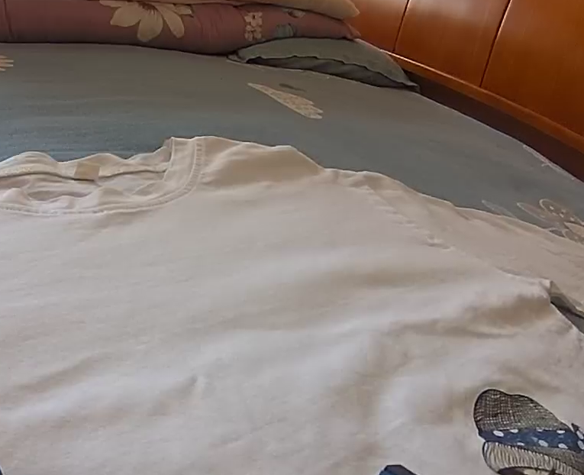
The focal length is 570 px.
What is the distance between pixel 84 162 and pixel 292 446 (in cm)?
23.7

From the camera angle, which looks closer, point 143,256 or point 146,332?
point 146,332

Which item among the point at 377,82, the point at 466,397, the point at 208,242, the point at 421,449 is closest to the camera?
the point at 421,449

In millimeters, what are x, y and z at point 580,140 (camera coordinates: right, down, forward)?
(497, -180, 879)

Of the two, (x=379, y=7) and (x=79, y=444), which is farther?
(x=379, y=7)

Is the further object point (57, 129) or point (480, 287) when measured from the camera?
point (57, 129)

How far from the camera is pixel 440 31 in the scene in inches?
45.41

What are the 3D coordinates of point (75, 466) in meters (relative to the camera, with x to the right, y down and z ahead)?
(-0.059, 0.063, 0.140)

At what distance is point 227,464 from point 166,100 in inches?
17.74

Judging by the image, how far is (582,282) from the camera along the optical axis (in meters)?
0.407

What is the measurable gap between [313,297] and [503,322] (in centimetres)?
11.2

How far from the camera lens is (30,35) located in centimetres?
76.6

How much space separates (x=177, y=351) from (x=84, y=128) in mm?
269

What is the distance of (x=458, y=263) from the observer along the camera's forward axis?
1.116 ft

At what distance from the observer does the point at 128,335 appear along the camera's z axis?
0.202 m

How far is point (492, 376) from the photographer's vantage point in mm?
245

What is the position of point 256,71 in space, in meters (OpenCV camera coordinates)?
(-0.047, -0.257, 0.855)

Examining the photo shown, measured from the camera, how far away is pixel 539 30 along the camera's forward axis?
97.2 centimetres

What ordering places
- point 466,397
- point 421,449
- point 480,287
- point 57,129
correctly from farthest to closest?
point 57,129, point 480,287, point 466,397, point 421,449

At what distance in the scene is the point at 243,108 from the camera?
1.912 ft

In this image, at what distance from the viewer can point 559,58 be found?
36.87 inches

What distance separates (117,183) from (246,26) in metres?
0.751

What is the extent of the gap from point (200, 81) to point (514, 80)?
0.647m
